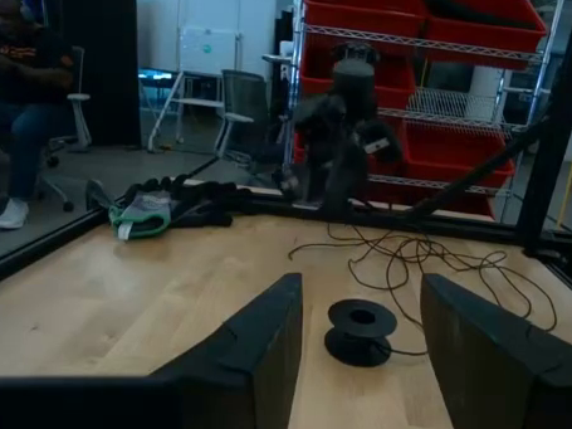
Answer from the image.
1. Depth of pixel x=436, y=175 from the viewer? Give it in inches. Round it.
about 73 inches
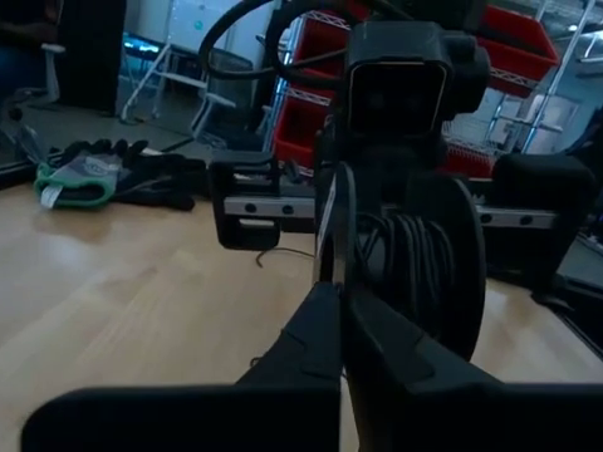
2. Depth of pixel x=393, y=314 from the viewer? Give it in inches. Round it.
about 3 inches
